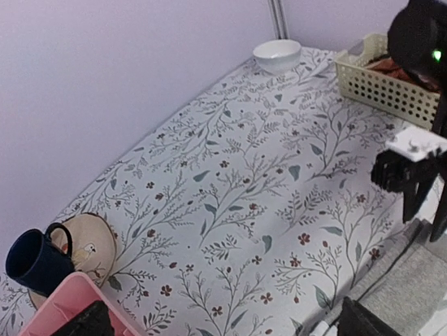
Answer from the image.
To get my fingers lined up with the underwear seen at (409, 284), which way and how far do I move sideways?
Roughly 20.4 centimetres to the right.
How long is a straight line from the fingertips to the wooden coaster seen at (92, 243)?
Looks like 40.4 centimetres.
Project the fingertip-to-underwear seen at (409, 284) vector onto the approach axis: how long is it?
Looks like 10.8 centimetres.
